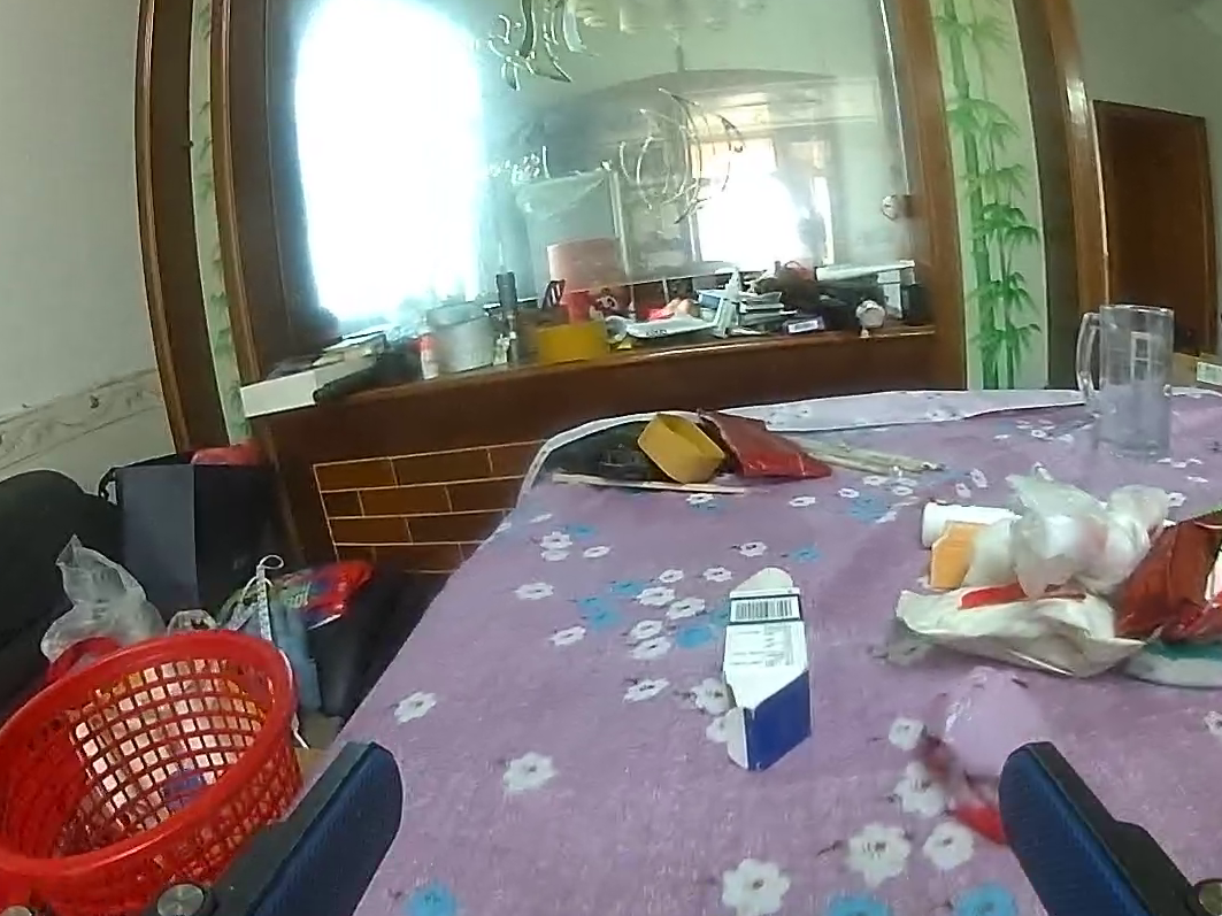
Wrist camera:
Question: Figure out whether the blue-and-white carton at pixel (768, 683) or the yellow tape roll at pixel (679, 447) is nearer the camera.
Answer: The blue-and-white carton

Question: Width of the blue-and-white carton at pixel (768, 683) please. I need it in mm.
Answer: ~35 mm

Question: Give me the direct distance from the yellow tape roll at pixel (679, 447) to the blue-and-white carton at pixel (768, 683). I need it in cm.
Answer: ~37.4 cm

